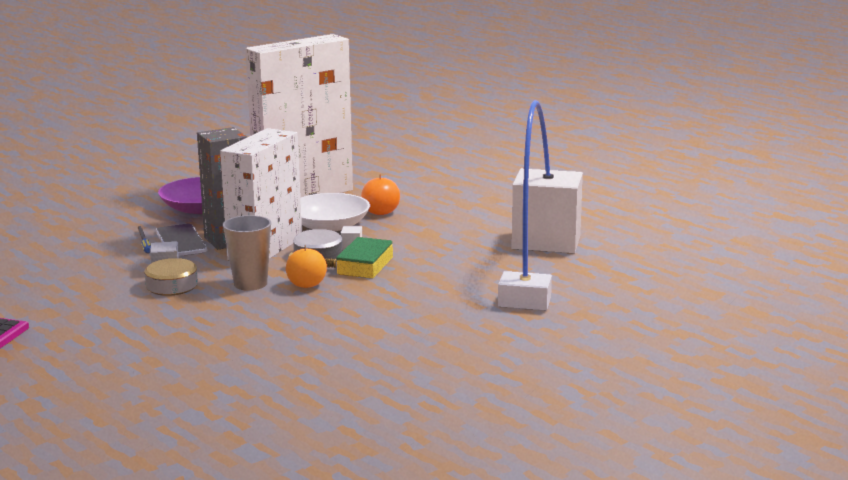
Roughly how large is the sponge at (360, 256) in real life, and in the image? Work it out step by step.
Physical span ≈ 8.9 cm
Edges: (339, 254), (389, 260)
Span in the image = √((389 - 339)² + (260 - 254)²) = 50 px
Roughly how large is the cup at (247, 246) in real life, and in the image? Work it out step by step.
Physical span ≈ 12.5 cm
Edges: (247, 215), (247, 289)
Span in the image = 289 - 215 = 74 px
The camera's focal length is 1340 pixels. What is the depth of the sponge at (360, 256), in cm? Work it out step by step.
Depth = focal length × physical span / span in the image = 1340 × 8.9 / 50 = 238.5 cm
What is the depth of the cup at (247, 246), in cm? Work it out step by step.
Depth = focal length × physical span / span in the image = 1340 × 12.5 / 74 = 226.4 cm
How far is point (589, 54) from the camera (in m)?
3.76
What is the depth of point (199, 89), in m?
3.43
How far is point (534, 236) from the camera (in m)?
2.34
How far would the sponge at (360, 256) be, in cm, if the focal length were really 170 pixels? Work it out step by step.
Depth = focal length × physical span / span in the image = 170 × 8.9 / 50 = 30.3 cm
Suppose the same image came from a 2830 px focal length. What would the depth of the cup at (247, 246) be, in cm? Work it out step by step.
Depth = focal length × physical span / span in the image = 2830 × 12.5 / 74 = 478.0 cm
